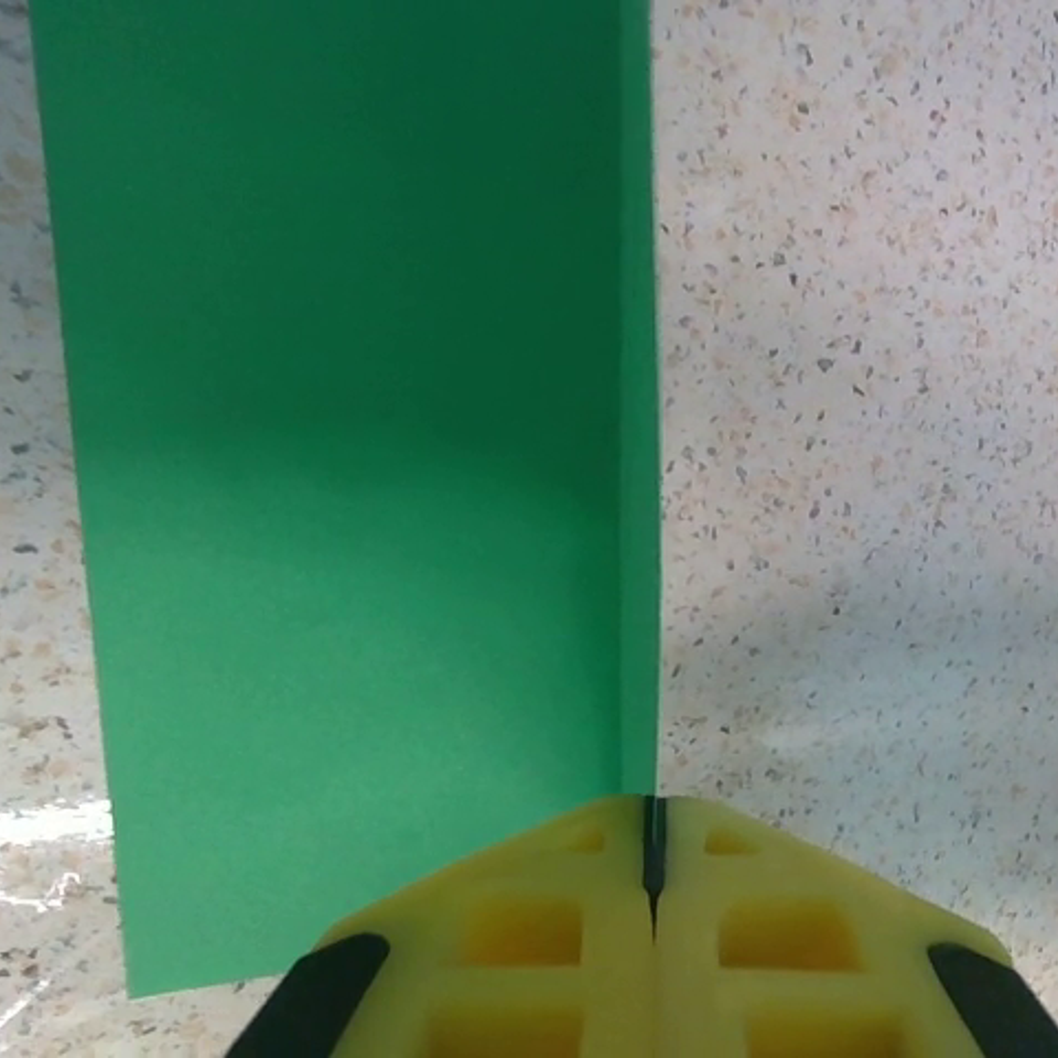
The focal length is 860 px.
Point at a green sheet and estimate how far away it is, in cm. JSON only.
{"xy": [353, 225], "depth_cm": 14.8}
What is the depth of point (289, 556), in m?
0.15
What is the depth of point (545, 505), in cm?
17.4
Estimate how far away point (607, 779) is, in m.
0.19
